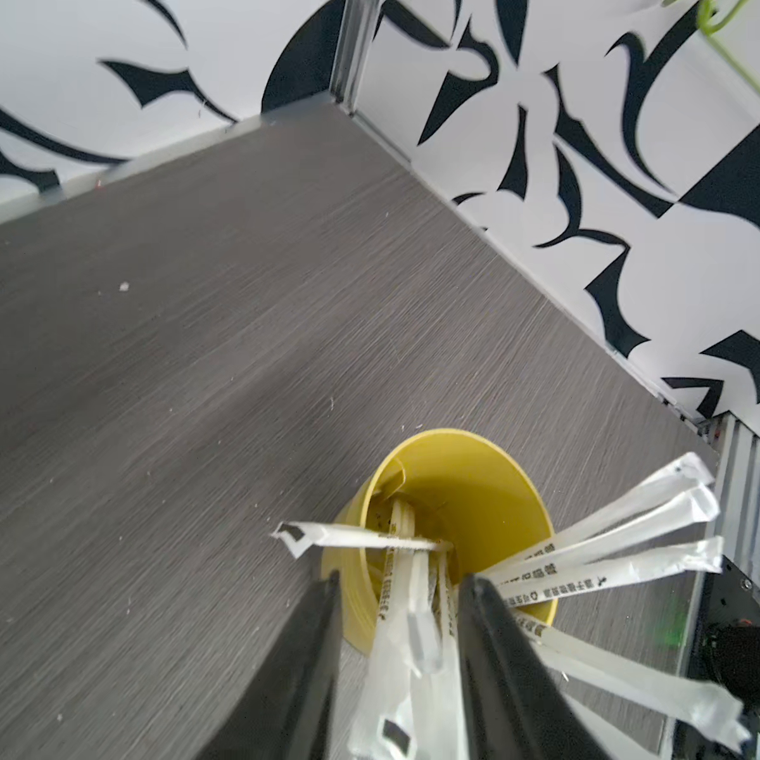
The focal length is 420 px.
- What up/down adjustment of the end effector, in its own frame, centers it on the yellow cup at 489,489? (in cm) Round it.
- It's 10 centimeters down.
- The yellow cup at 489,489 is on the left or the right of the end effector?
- I'd say right.
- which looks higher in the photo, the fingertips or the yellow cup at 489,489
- The yellow cup at 489,489 is higher in the photo.
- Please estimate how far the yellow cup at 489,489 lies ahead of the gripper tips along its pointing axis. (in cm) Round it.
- Around 15 centimeters forward.
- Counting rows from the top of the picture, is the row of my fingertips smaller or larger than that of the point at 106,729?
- The row number is smaller for the fingertips.
